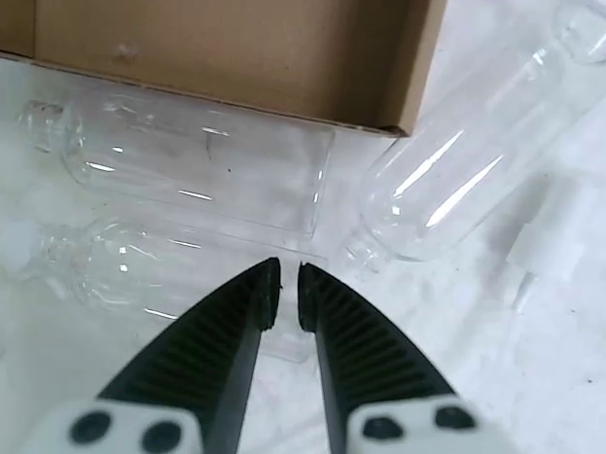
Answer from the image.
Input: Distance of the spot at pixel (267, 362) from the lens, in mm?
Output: 210mm
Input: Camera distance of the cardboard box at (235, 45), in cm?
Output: 18.5cm
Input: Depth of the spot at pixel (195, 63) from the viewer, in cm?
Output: 18.6cm
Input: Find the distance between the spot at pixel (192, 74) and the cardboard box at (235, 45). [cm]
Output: 2.2cm
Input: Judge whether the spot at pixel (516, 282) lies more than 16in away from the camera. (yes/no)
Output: no
